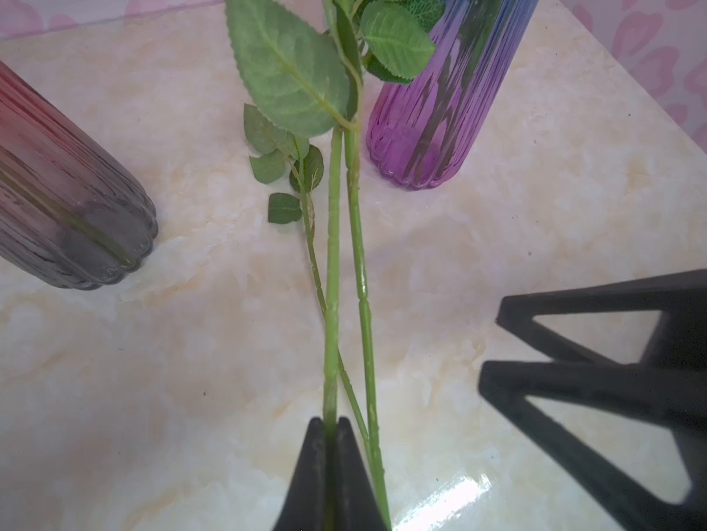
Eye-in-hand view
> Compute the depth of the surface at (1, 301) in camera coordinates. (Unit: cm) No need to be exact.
22
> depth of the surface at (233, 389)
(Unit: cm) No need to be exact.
23
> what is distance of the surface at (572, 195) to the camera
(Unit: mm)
365
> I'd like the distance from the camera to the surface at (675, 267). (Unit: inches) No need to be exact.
14
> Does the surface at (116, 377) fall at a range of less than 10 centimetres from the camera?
No
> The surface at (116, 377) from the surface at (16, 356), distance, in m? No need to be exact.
0.08
